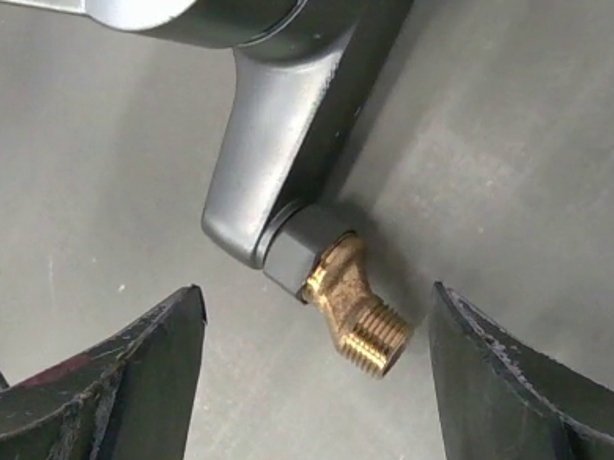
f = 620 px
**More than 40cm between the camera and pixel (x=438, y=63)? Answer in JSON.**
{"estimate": false}

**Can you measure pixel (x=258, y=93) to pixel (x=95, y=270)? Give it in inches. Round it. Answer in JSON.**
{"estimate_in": 6}

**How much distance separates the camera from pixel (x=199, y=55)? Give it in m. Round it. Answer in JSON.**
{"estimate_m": 0.24}

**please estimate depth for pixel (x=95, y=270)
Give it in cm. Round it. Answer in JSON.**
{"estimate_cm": 28}

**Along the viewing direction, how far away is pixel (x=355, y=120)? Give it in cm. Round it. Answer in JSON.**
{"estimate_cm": 20}

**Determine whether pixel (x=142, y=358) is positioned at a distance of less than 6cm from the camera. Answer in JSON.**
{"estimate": false}

